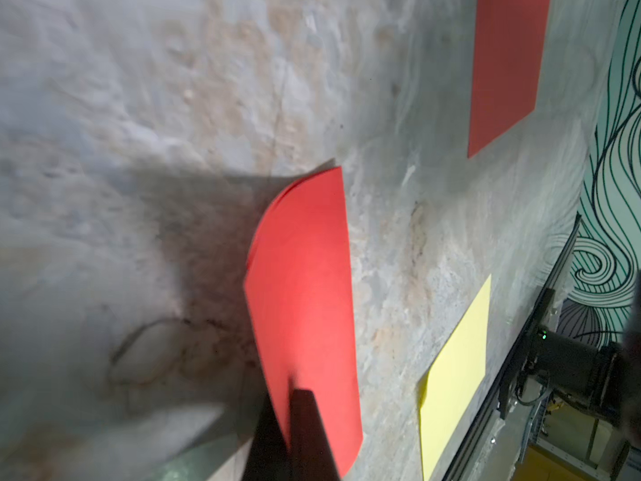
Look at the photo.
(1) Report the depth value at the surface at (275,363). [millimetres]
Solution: 90 millimetres
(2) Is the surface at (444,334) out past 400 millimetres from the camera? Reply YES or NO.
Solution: NO
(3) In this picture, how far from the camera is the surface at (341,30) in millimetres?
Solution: 86 millimetres
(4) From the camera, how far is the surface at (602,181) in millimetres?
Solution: 588 millimetres
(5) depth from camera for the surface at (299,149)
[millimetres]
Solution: 84 millimetres
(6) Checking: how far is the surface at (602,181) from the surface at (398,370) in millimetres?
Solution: 642 millimetres
